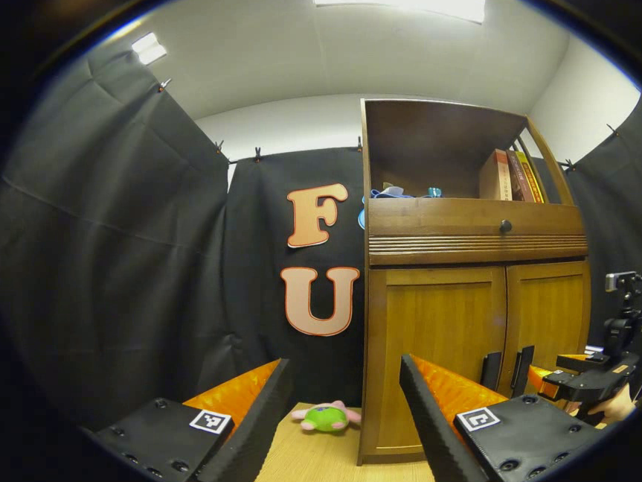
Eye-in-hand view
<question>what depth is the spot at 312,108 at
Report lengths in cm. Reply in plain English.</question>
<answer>The scene depth at the spot at 312,108 is 185.9 centimetres.</answer>
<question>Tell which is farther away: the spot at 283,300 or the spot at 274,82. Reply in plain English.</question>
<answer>Comparing how far the spot at 283,300 and the spot at 274,82 are from the camera, the farther is the spot at 274,82.</answer>
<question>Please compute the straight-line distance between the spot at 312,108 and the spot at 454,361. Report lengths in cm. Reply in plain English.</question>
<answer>The direct distance between the spot at 312,108 and the spot at 454,361 works out to 225.2 centimetres.</answer>
